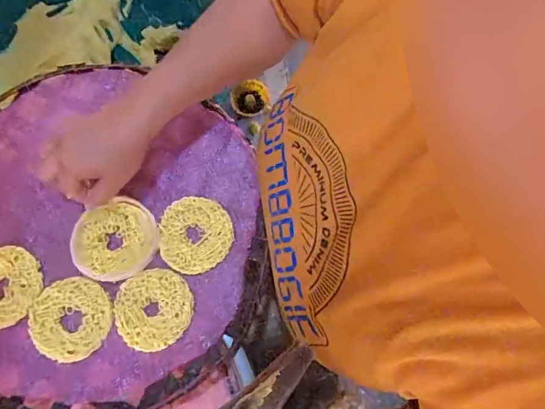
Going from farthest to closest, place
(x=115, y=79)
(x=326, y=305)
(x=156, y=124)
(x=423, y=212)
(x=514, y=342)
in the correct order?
1. (x=115, y=79)
2. (x=156, y=124)
3. (x=326, y=305)
4. (x=423, y=212)
5. (x=514, y=342)

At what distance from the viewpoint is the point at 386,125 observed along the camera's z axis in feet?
0.836

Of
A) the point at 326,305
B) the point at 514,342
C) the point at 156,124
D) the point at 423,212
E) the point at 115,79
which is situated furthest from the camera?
the point at 115,79

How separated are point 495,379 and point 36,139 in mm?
493

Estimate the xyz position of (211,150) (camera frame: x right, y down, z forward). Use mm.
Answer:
(-68, -60, 461)

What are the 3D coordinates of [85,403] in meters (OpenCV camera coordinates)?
(-0.184, 0.196, 0.405)

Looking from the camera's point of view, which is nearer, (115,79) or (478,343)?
(478,343)

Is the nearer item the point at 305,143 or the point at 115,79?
the point at 305,143

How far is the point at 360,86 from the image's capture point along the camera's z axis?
0.269 m

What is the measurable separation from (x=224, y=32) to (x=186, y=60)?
1.78 inches

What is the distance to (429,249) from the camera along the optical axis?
0.229 metres

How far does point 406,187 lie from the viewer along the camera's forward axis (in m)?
0.242

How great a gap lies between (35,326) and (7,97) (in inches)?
10.46

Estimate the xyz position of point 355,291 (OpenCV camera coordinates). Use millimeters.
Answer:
(56, 58, 277)

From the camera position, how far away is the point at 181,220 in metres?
0.440

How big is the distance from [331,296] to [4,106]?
17.34 inches

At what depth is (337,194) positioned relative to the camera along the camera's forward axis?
0.961 feet

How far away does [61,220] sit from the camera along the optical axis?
0.448 meters

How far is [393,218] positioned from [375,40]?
0.111m

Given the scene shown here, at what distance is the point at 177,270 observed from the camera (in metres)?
0.429

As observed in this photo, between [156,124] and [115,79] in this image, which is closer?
[156,124]

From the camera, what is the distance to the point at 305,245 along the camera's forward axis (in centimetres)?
32.1

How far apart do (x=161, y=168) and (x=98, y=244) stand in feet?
0.342
